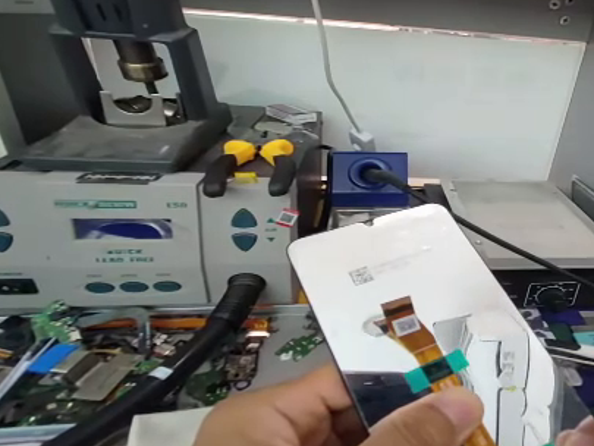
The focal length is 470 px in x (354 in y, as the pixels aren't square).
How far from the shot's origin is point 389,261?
7.79 inches

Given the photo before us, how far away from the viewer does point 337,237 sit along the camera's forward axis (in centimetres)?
20.7

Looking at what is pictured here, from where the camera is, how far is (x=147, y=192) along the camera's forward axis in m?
0.316

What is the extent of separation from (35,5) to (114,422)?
33.7cm

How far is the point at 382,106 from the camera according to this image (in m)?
0.526

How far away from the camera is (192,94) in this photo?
33.9cm

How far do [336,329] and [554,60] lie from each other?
47.1 cm

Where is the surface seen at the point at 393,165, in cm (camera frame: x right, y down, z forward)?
(8.3, -6.7, 41.5)

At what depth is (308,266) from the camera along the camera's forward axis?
0.665 ft

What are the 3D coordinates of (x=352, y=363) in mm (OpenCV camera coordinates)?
(21, 65, 180)

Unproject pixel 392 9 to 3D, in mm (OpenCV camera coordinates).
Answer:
(86, -278, 428)

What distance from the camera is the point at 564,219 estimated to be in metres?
0.378

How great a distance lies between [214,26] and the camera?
1.603 ft

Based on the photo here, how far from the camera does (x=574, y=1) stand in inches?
15.41
